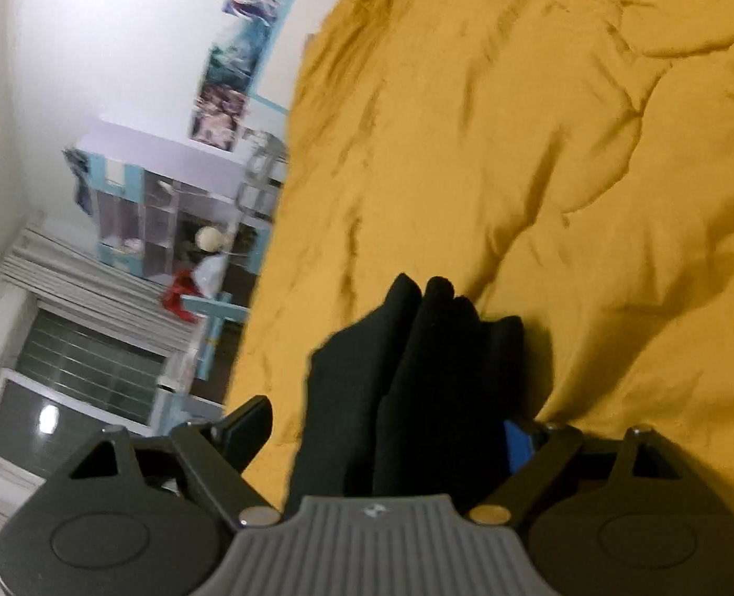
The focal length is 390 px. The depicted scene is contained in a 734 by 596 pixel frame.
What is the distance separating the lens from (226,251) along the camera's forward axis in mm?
2268

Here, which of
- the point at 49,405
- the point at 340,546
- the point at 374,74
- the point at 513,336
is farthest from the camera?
the point at 49,405

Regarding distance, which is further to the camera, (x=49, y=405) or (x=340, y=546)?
(x=49, y=405)

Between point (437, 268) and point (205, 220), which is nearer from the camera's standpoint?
point (437, 268)

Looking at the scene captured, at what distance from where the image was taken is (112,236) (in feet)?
8.79

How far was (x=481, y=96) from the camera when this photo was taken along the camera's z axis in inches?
11.22

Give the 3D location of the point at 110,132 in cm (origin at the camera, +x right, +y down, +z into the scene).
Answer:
(-169.9, -111.0, 202.5)

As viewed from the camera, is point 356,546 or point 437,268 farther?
point 437,268

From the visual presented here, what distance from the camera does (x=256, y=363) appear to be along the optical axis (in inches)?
35.11

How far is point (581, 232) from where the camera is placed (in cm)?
14.6

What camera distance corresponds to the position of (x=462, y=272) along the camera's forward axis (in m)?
0.23

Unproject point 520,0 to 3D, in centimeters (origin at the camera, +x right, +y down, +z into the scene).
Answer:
(13.9, -28.0, 26.6)

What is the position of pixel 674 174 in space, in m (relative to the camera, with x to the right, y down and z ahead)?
(0.107, -0.045, 0.102)

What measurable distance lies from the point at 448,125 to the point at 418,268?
0.14 meters

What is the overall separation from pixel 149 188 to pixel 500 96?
2.54 meters

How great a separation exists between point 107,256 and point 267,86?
2106mm

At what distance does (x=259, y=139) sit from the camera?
2166 millimetres

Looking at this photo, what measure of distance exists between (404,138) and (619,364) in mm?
398

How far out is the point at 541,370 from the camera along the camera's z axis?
0.492 feet

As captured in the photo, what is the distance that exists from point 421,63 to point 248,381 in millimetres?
784

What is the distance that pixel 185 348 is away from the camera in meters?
3.02

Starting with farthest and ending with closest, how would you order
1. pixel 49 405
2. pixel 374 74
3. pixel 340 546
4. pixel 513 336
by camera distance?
1. pixel 49 405
2. pixel 374 74
3. pixel 513 336
4. pixel 340 546

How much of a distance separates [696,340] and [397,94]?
0.62 m
